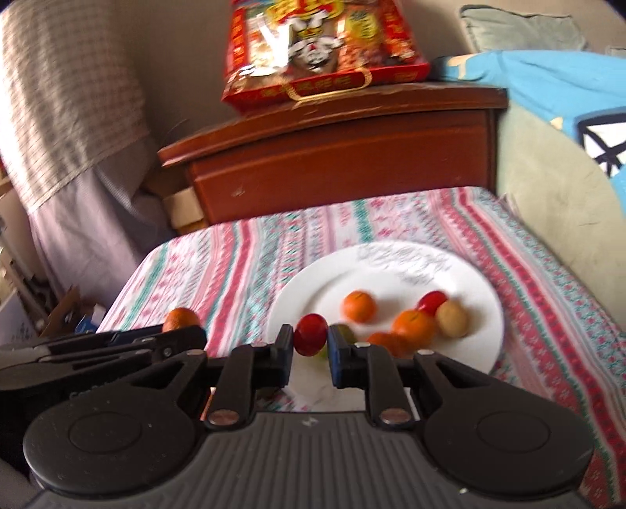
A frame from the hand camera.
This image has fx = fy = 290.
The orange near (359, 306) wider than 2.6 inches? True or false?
false

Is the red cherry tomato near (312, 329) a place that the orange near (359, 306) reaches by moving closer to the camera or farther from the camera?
closer

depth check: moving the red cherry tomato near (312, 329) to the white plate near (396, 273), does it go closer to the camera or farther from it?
farther

